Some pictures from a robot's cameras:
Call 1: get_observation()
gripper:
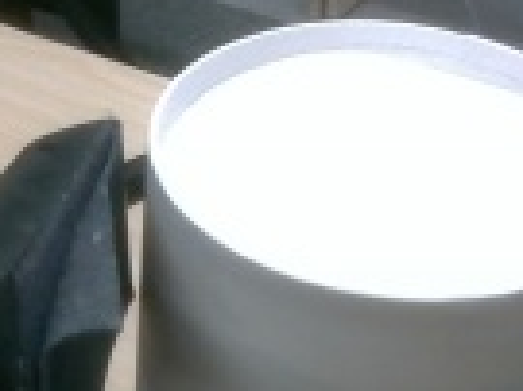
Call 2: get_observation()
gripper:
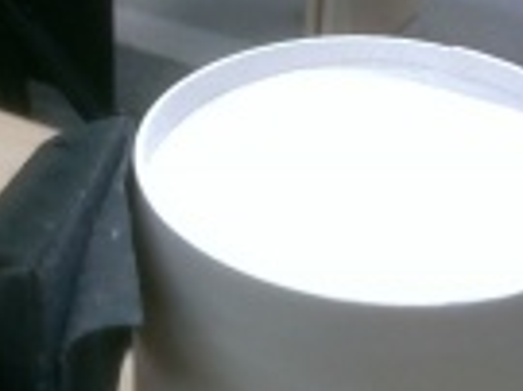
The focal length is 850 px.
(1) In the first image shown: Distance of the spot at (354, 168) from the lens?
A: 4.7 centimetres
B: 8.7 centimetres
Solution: B
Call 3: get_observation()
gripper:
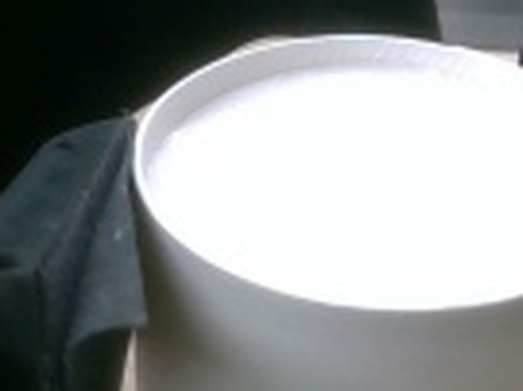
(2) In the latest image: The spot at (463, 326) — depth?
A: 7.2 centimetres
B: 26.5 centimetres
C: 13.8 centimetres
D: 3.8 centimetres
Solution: A
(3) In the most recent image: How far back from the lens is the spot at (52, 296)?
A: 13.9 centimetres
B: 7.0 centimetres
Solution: B
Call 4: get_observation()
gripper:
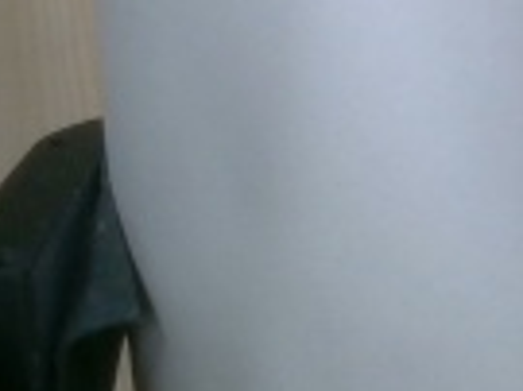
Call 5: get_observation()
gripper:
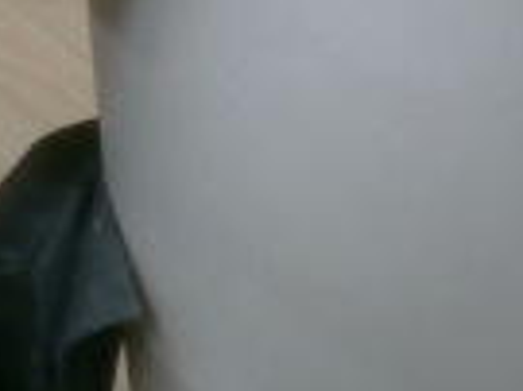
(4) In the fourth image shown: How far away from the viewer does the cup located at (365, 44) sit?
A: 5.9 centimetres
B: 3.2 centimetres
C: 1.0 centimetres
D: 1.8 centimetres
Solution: A
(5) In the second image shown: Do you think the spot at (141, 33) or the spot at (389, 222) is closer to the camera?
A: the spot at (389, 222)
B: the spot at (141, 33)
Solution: A
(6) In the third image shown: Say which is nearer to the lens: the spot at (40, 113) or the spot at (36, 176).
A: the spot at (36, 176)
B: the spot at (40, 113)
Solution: A
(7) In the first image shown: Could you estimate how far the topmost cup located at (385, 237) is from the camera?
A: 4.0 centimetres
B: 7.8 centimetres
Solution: B
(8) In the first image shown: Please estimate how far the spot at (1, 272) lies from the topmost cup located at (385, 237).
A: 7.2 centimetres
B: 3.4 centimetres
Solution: B
